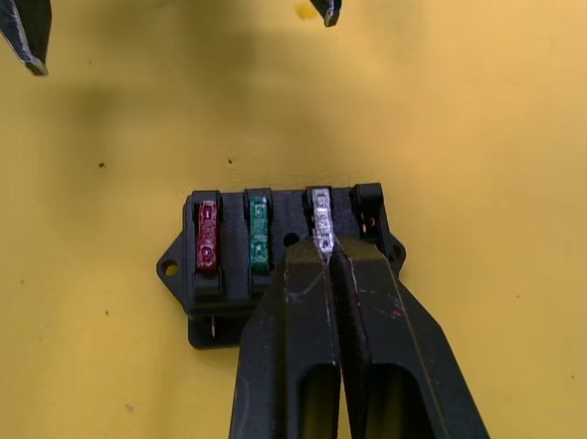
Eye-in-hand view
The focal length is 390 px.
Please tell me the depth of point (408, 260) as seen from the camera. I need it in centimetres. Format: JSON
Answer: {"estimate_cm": 14.8}
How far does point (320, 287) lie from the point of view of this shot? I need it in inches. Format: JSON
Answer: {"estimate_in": 2.8}
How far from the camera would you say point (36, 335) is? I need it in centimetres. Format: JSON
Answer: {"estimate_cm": 13.0}
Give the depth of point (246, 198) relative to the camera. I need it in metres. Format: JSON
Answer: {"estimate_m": 0.131}
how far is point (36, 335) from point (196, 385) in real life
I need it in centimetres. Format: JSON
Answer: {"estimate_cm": 5.8}
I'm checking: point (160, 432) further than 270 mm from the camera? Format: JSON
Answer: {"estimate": false}
